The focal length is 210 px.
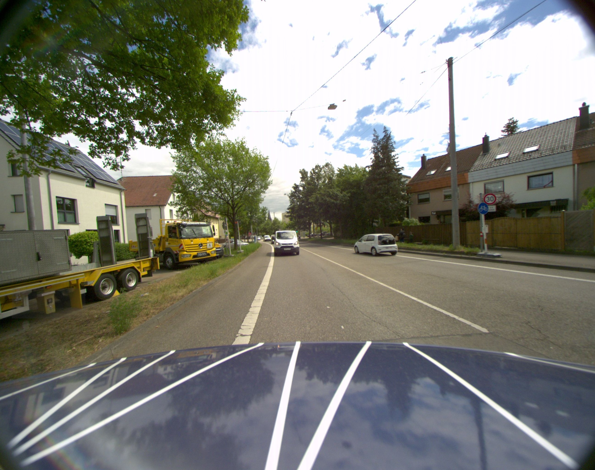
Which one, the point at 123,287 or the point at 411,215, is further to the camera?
the point at 411,215

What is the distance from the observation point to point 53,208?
1717 cm

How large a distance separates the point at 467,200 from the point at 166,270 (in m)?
27.0

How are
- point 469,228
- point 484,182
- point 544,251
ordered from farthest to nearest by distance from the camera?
1. point 484,182
2. point 469,228
3. point 544,251

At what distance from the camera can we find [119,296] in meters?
7.10

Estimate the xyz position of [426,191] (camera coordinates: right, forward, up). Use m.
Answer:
(14.66, 23.99, 5.32)

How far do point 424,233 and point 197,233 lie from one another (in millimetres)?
18264

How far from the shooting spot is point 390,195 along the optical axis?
24677 millimetres

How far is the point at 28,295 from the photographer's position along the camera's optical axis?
4.29m

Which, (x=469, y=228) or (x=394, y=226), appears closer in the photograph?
(x=469, y=228)

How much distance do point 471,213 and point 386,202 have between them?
9.90 metres

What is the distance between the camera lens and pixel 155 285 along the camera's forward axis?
784 cm

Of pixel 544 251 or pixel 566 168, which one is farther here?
pixel 566 168

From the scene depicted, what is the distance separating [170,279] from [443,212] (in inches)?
965

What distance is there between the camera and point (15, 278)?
4.11 m

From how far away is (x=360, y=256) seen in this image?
49.7 feet

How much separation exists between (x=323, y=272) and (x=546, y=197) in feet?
68.1

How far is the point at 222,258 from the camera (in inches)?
632

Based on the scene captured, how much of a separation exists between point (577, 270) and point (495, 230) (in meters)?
5.85

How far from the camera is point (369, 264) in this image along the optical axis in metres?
11.1

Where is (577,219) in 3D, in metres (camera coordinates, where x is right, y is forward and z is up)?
(12.29, 9.20, 0.81)

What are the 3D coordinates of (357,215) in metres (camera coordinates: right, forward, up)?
(9.46, 33.44, 3.43)

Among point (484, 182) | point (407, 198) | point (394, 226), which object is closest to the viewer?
point (484, 182)
